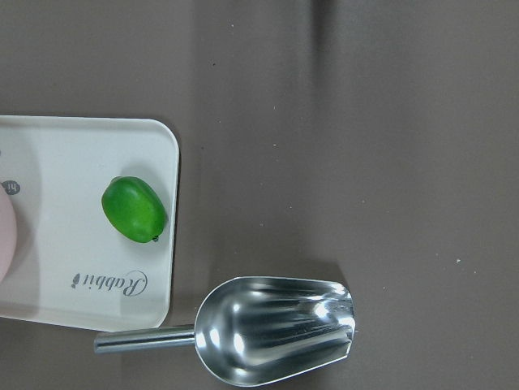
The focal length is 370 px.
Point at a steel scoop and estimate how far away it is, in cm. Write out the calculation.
Position in the image: (263, 329)
Opposite edges: (120, 331), (353, 331)
Size in the image = 353 - 120 = 233 px
Real size: about 21.8 cm
Depth = focal length * real size / size in the image = 370 * 21.8 / 233 = 34.6 cm
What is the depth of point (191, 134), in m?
0.388
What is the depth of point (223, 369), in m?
0.335
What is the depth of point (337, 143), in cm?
36.4
